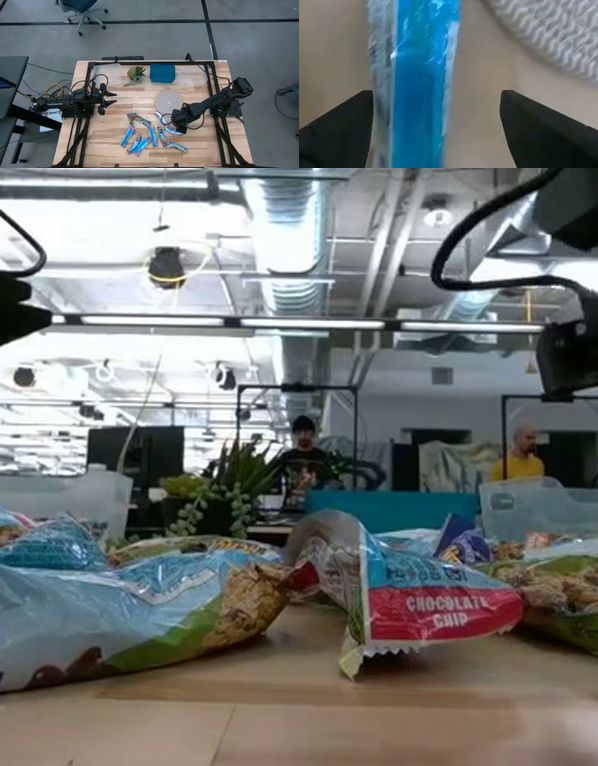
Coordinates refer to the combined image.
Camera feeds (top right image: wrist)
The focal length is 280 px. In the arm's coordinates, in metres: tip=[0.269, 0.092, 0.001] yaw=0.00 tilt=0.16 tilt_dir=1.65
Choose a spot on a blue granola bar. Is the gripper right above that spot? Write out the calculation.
Blue granola bar: at (423, 60)
Spot straight below the gripper: (438, 101)
Offset right in the image ≈ -0.007 m
Offset up in the image ≈ 0.019 m
Image right, in the arm's axes = (cos(yaw), sin(yaw)) = (cos(0.00), sin(0.00)) = (1.000, 0.000)
Image up, in the arm's axes = (-sin(yaw), cos(yaw)) = (0.000, 1.000)
Move = offset right × image right + offset up × image up = -0.007 × (1.000, 0.000) + 0.019 × (0.000, 1.000) = (-0.007, 0.019) m
Target = tip + move = (0.269, 0.092) + (-0.007, 0.019) = (0.262, 0.111) m
Distance to move = √((-0.007)² + 0.019²) = 0.02025 m
Lined up (within 0.02 m)? 0.02025 ≥ 0.02, so no
